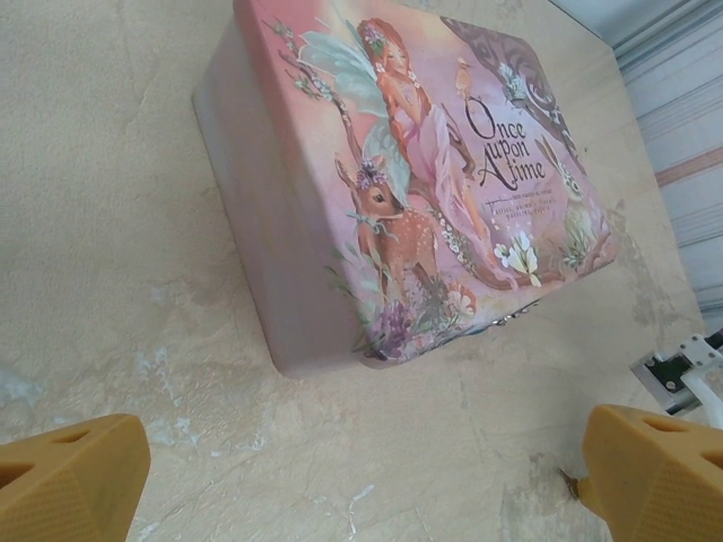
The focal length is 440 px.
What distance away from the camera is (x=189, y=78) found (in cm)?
25.0

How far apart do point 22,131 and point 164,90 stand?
0.073m

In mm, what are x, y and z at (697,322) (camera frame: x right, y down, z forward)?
(472, 75, 604)

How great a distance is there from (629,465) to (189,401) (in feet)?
0.583

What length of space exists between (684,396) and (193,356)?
315 millimetres

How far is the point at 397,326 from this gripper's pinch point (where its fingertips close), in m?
0.082

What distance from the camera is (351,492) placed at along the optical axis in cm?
23.5

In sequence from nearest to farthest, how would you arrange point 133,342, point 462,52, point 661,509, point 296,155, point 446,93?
point 661,509
point 296,155
point 133,342
point 446,93
point 462,52

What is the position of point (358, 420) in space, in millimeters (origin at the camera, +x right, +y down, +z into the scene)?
(1, 87, 250)

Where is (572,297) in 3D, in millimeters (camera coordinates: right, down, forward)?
(209, 29, 426)

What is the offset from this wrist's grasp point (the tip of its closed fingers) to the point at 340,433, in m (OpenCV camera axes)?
(-0.010, 0.056, 0.147)

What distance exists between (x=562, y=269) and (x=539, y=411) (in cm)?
14.3

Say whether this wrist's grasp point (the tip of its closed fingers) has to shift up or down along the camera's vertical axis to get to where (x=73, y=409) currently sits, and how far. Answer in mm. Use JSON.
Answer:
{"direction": "down", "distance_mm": 23}

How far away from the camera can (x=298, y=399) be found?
0.763 ft

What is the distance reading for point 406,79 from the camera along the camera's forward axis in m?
0.226

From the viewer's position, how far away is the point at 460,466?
0.929 feet

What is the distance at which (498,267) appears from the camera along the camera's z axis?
0.227 metres

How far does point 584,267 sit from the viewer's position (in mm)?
279

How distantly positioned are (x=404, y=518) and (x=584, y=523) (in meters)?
0.184

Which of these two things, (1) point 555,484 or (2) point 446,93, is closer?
(2) point 446,93

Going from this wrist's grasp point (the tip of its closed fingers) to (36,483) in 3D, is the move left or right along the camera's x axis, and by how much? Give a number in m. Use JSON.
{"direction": "left", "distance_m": 0.049}

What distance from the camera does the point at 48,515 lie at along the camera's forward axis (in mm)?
67

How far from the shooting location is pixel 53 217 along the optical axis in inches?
7.50

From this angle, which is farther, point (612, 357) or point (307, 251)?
point (612, 357)

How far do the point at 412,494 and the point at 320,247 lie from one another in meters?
0.170

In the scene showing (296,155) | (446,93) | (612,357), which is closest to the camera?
(296,155)

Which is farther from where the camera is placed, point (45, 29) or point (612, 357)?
point (612, 357)
